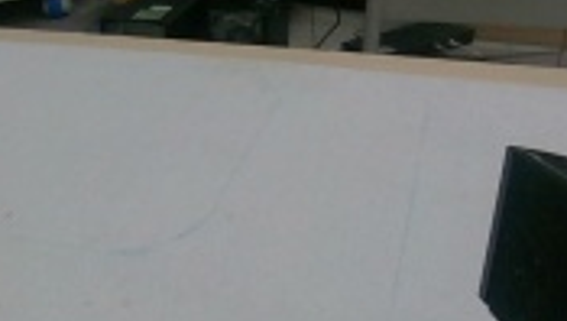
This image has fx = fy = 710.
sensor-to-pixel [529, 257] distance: 4 in.
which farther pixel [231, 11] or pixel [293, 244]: Pixel [231, 11].
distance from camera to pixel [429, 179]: 12 in.
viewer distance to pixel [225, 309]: 9 in.
